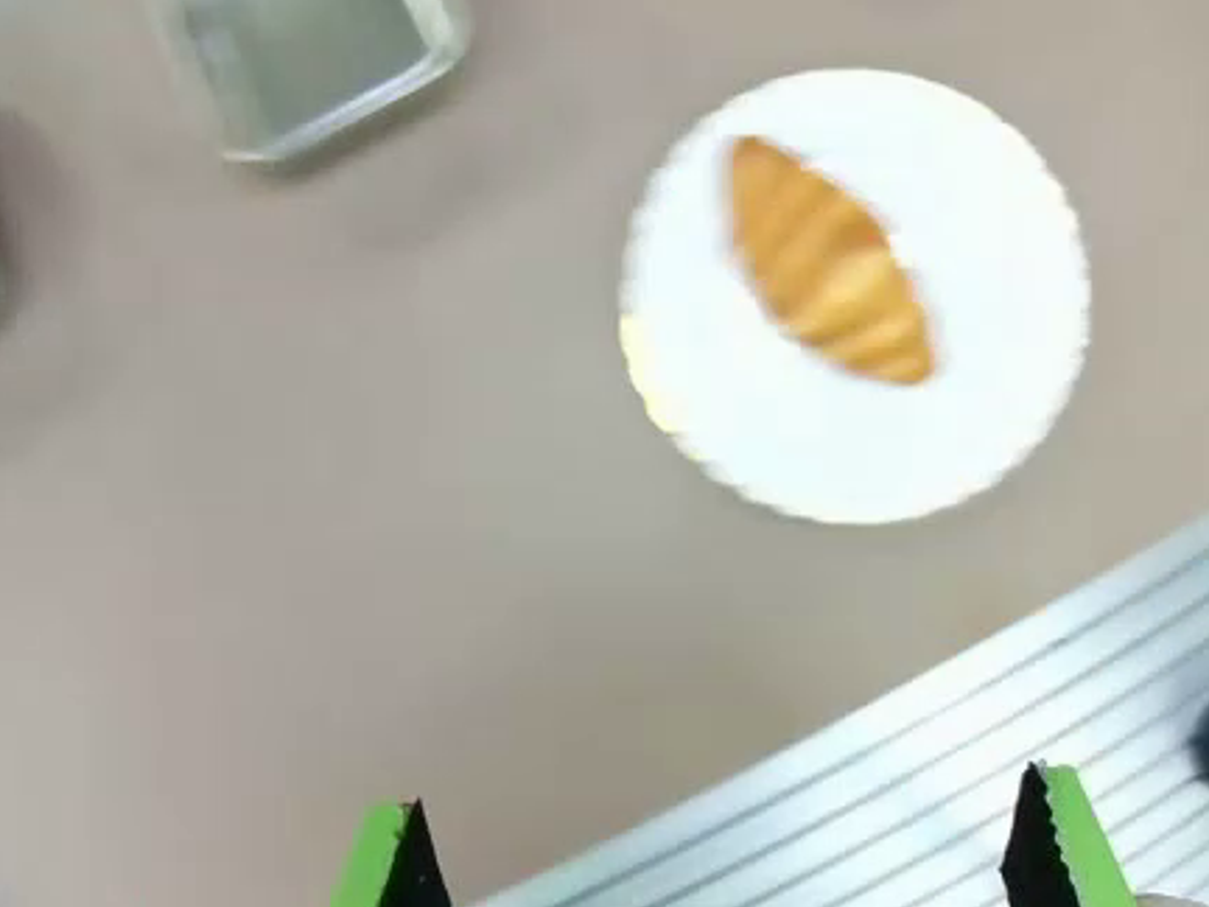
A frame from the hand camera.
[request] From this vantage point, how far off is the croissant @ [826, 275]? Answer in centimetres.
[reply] 44.2 centimetres
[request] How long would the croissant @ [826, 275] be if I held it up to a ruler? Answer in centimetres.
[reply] 12.9 centimetres
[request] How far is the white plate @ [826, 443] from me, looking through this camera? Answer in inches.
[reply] 19.0 inches
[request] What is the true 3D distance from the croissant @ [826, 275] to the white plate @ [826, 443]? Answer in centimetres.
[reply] 8.3 centimetres
